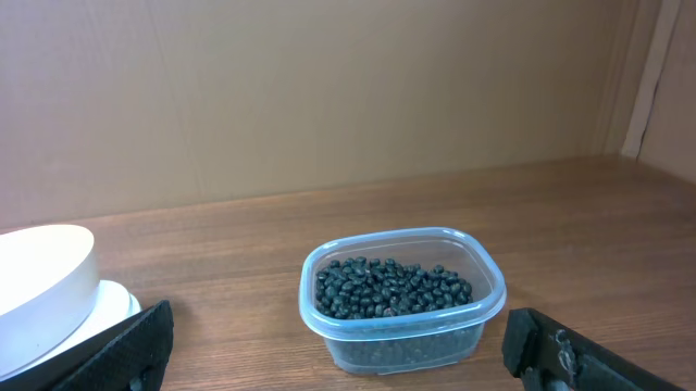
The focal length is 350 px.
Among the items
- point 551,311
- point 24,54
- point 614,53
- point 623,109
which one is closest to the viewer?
point 551,311

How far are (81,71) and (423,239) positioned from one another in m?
0.57

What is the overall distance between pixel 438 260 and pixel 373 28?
383 millimetres

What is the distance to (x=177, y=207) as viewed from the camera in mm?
633

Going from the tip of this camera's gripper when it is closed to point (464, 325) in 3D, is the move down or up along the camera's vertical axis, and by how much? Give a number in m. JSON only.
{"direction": "down", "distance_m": 0.055}

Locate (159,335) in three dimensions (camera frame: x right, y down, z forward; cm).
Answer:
(-4.6, 3.5, 8.8)

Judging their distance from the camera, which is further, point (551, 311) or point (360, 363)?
point (551, 311)

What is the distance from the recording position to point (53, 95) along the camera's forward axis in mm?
553

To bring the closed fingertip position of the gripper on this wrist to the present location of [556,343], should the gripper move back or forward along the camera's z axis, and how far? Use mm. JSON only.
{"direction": "back", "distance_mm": 19}

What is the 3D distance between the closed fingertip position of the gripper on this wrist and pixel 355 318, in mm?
184

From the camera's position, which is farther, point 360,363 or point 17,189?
point 17,189

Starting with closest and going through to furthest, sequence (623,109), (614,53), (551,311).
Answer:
1. (551,311)
2. (614,53)
3. (623,109)

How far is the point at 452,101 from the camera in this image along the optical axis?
0.60m

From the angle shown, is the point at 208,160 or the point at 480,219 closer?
the point at 480,219

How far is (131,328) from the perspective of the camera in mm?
76

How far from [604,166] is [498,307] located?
51.5 cm

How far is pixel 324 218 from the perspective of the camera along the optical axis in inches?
21.16

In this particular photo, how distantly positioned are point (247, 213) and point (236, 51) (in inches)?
10.10

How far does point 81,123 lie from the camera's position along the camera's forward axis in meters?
0.57

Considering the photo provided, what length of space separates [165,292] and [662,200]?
0.67m

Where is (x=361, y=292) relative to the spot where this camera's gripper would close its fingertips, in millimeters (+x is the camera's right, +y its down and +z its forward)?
(14, 46, 195)

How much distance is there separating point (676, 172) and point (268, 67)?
67.9 cm

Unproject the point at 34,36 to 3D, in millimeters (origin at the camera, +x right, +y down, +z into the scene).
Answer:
(-458, -234, 516)

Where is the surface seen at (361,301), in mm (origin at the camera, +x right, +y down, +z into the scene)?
(13, 85, 279)

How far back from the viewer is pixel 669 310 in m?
0.32

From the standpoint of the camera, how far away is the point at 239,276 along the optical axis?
430mm

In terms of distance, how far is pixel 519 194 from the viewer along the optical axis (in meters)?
0.54
